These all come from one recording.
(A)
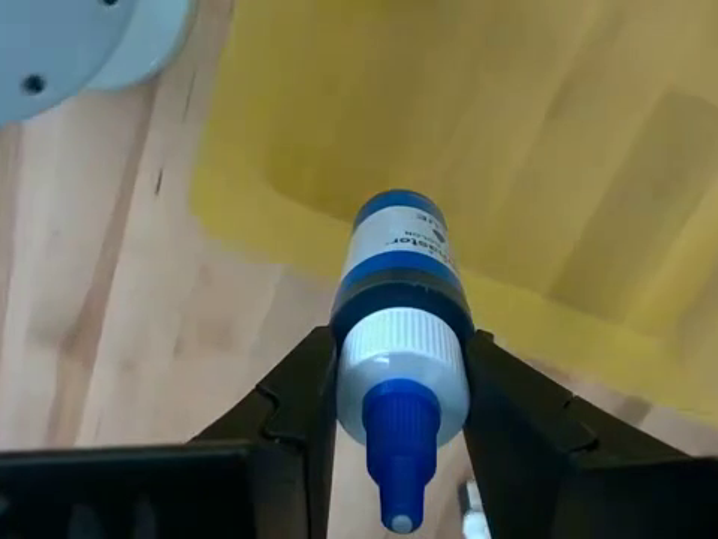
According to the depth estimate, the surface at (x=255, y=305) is 0.27 meters from the camera.
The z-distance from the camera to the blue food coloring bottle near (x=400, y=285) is 0.10 meters.
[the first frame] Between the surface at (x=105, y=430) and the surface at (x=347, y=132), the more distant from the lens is the surface at (x=105, y=430).
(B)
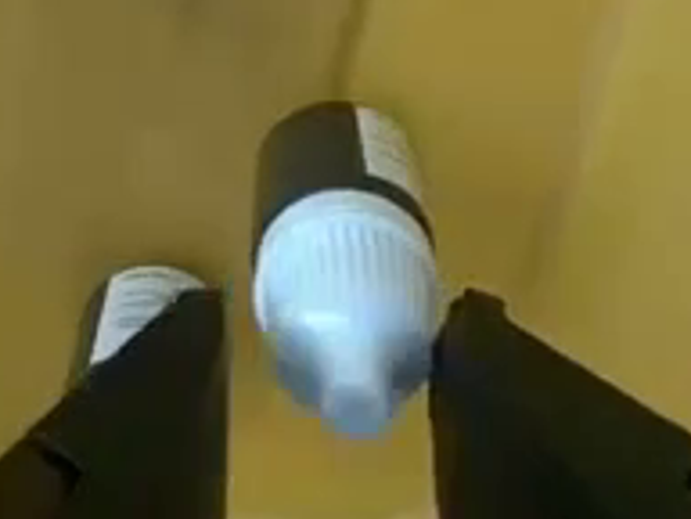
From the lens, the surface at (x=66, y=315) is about 0.16 meters away.
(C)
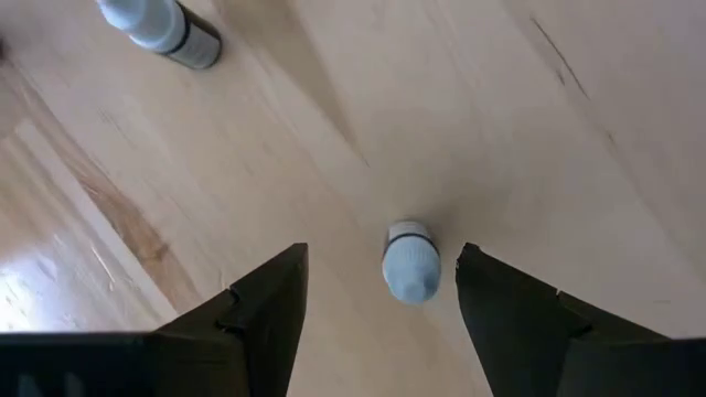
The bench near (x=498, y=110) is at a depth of 0.15 meters.
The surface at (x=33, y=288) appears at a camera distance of 0.17 meters.
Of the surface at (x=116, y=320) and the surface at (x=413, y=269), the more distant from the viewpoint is the surface at (x=116, y=320).
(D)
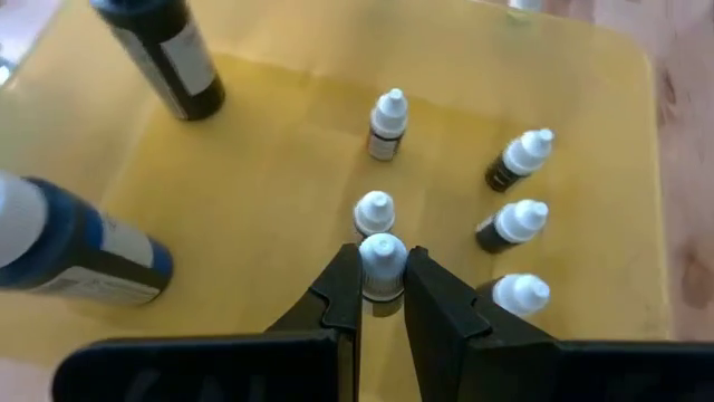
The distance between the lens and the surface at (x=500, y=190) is 0.20 meters.
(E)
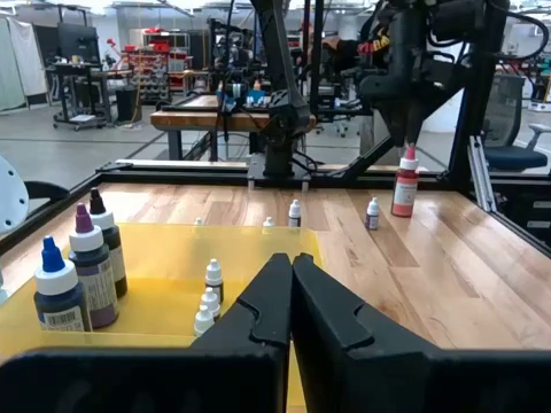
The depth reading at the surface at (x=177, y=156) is 1.85 meters.
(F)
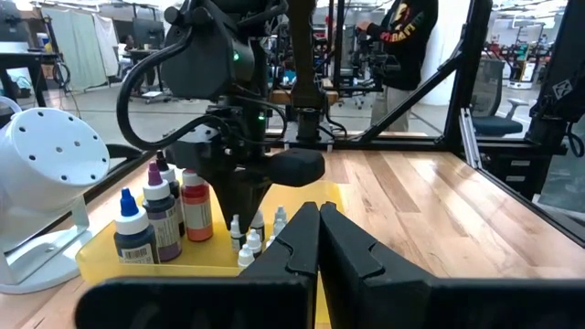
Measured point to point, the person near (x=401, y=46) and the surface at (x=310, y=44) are 1.22 meters apart.
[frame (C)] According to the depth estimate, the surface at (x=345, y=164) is 0.15 meters from the camera.
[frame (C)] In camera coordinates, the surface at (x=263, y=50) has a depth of 0.15 meters.
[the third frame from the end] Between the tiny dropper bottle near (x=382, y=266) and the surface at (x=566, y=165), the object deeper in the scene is the surface at (x=566, y=165).
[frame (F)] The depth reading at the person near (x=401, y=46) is 1.59 meters.
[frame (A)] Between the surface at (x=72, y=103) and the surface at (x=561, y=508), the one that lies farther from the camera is the surface at (x=72, y=103).
